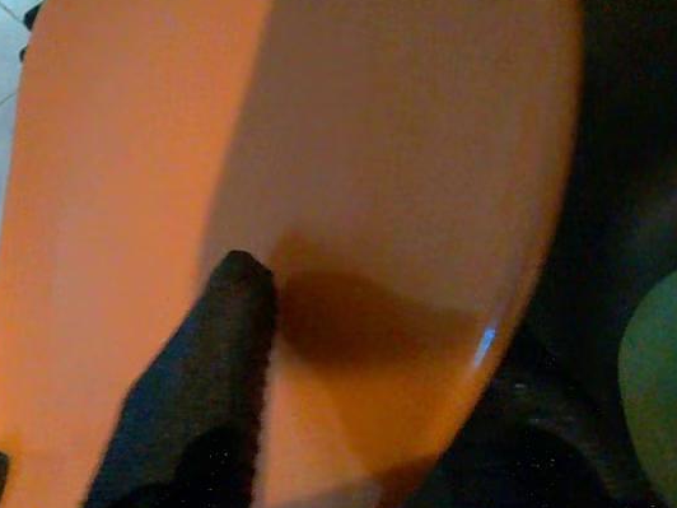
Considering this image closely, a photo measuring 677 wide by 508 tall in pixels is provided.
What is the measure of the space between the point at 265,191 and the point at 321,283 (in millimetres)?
29

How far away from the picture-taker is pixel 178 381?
65mm

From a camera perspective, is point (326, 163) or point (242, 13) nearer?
point (326, 163)

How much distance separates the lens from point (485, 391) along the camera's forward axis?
6.6cm

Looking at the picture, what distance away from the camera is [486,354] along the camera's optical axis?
0.065 m

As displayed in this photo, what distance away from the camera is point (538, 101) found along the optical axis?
0.212 feet

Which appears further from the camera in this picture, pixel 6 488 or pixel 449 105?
pixel 6 488

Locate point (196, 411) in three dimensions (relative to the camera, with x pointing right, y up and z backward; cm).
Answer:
(-1.7, -1.9, -6.2)

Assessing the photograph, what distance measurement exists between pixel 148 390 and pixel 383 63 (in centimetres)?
6.4

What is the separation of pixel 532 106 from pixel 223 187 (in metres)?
0.077

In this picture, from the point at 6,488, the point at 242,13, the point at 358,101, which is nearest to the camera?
the point at 358,101

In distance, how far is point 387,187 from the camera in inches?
3.32

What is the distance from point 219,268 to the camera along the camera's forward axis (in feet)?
0.294

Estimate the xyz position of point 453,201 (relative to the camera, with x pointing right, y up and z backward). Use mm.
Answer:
(16, 7, -73)

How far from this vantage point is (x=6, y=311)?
208 millimetres

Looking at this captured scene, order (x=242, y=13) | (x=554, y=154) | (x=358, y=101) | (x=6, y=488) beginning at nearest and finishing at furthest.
(x=554, y=154) → (x=358, y=101) → (x=242, y=13) → (x=6, y=488)

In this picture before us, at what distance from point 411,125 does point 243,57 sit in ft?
0.193

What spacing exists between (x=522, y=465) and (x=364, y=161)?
5.2 cm

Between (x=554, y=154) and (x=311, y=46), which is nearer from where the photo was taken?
(x=554, y=154)

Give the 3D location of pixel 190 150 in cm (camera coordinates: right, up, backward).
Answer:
(-3.9, 2.7, -13.1)

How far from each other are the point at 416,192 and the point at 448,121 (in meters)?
0.012

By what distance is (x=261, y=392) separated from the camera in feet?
0.232

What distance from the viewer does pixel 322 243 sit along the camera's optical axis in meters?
0.094
